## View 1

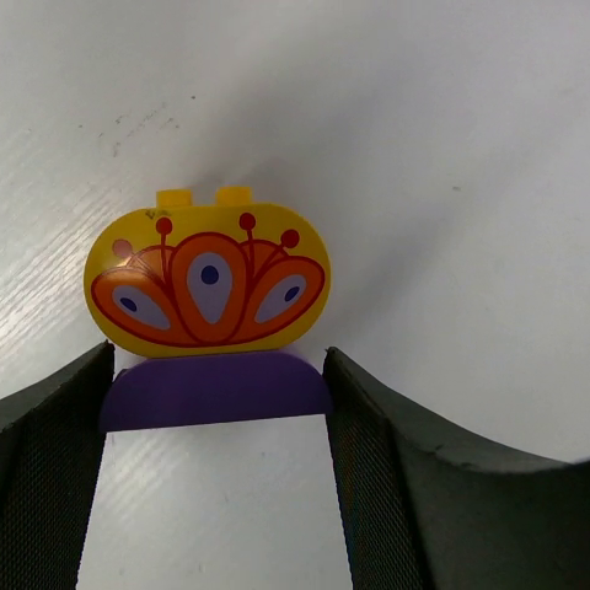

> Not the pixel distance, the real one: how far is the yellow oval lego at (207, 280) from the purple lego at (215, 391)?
Close to 2.8 centimeters.
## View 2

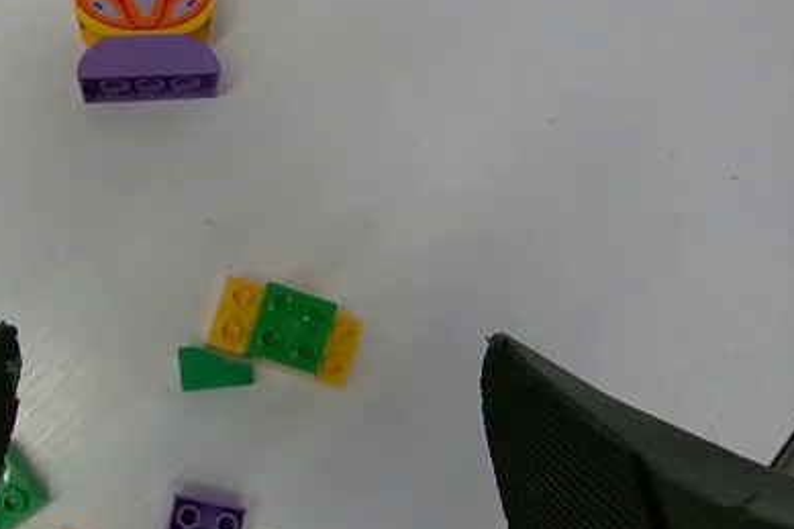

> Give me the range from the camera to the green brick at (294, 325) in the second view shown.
About 33.6 centimeters.
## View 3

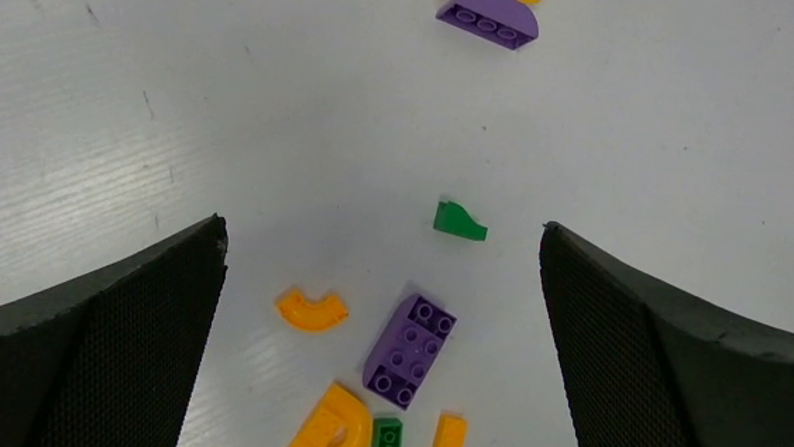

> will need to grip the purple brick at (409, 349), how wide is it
3.7 centimeters or so.
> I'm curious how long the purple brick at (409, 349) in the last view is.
I'd guess 6.2 centimeters.
